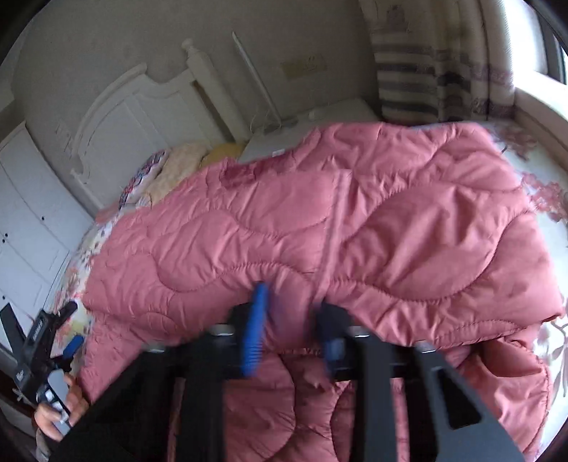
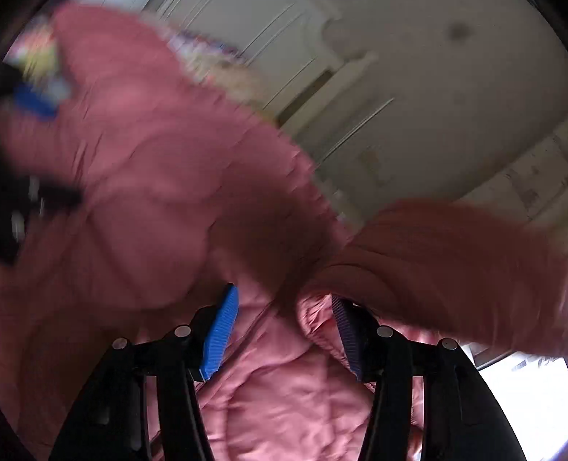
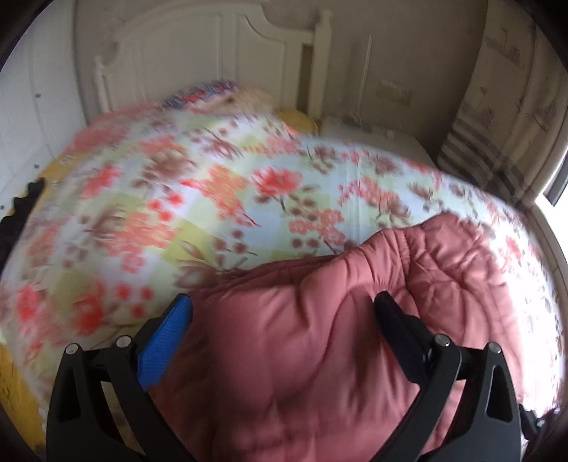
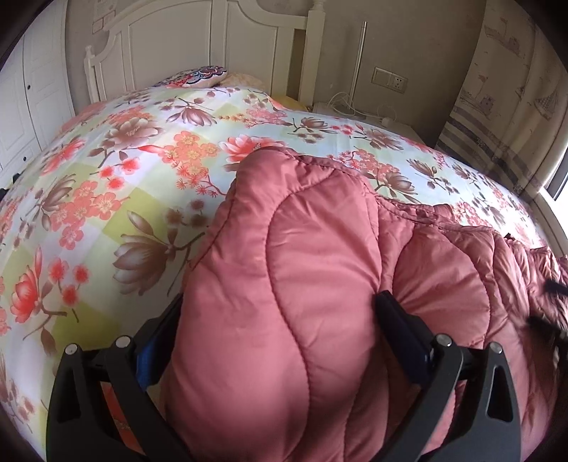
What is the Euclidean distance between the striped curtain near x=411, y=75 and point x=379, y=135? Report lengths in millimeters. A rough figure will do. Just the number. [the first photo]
508
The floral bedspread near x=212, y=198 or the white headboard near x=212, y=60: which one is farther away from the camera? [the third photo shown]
white headboard
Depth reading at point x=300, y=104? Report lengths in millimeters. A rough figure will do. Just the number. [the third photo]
1003
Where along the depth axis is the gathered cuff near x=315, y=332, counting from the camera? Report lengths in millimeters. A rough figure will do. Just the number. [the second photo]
147
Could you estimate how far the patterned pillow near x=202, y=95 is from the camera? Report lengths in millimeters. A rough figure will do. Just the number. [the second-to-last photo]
738
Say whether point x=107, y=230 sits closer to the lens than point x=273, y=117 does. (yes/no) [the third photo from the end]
yes
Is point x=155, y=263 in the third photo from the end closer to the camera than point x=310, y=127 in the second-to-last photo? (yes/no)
yes
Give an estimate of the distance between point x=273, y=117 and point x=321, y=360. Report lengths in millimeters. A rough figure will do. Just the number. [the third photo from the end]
1103
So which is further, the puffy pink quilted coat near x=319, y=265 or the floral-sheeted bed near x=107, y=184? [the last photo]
floral-sheeted bed
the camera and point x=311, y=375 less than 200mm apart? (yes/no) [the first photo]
yes
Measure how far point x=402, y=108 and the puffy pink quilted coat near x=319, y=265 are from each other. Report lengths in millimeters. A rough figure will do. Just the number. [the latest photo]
1216
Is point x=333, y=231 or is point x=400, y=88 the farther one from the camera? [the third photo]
point x=400, y=88
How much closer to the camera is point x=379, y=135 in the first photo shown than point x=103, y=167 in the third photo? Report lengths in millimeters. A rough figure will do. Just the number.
61
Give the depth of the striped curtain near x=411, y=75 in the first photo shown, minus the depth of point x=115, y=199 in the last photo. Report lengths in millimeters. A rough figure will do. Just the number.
294
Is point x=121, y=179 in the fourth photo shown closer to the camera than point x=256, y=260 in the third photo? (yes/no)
yes
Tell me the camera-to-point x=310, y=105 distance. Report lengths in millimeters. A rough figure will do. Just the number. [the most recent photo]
964
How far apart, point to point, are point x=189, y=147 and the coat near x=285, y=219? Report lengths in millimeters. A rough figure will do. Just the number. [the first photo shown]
1105
